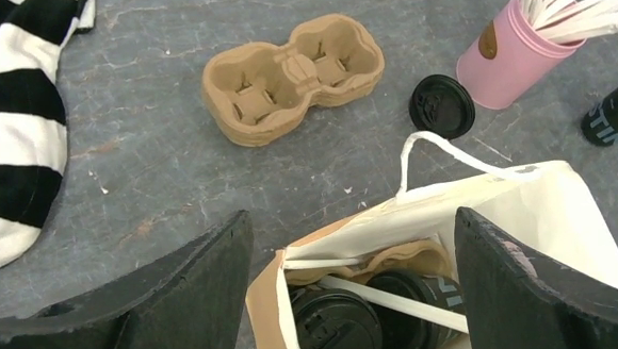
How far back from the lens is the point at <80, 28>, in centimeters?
55.2 cm
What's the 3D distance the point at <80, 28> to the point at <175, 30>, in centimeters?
10.3 cm
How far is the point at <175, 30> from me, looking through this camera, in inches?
23.3 in
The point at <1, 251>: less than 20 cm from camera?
no
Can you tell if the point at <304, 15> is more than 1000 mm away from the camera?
no
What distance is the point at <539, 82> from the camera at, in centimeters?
70.5 cm
